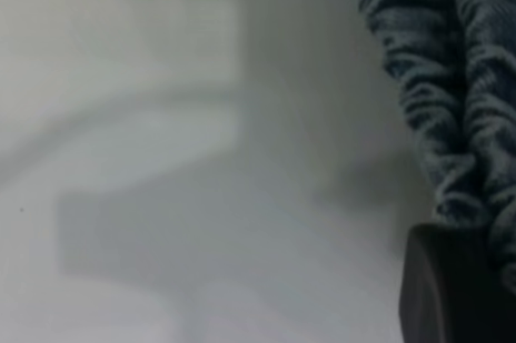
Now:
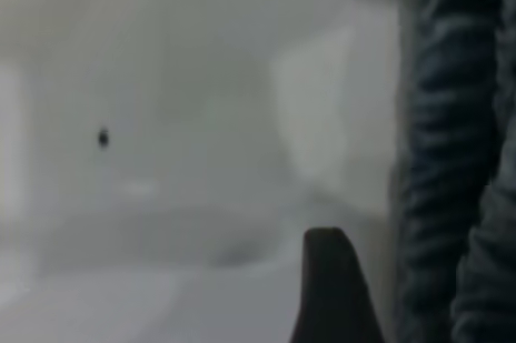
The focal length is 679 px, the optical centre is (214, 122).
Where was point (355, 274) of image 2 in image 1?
on the gripper
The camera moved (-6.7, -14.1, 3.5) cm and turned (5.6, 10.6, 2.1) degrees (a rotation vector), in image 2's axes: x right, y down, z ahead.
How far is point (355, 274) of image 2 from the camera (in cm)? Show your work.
Same point in image 1: it moves with the camera, so can't triangulate
Depth ≈ 10.7 cm
